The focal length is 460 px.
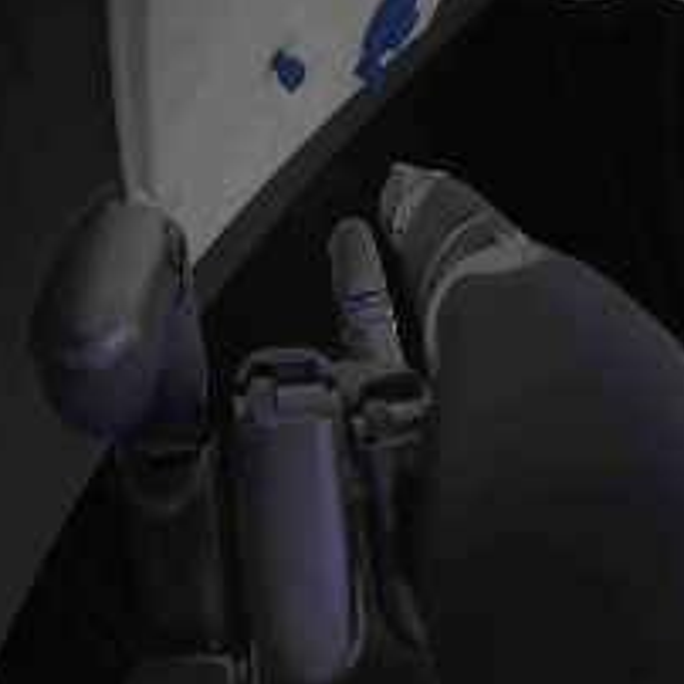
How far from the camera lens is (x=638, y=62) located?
63.0 centimetres

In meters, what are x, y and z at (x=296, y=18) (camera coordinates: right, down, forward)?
(-0.027, -0.119, 0.196)

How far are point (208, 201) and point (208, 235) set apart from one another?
0.125 ft

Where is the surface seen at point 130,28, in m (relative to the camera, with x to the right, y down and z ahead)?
(-0.073, -0.077, 0.130)

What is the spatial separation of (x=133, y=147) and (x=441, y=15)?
0.467m

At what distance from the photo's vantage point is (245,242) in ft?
1.330

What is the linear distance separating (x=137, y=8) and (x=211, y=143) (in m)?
0.085

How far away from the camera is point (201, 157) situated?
206mm

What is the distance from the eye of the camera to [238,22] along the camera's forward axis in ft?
0.531

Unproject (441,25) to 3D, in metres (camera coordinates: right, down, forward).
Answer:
(0.115, -0.335, 0.535)

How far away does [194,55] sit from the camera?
0.153 meters

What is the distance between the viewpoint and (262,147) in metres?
0.292

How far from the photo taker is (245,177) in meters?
0.299

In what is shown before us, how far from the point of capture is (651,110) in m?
0.642

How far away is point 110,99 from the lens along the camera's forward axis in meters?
0.158
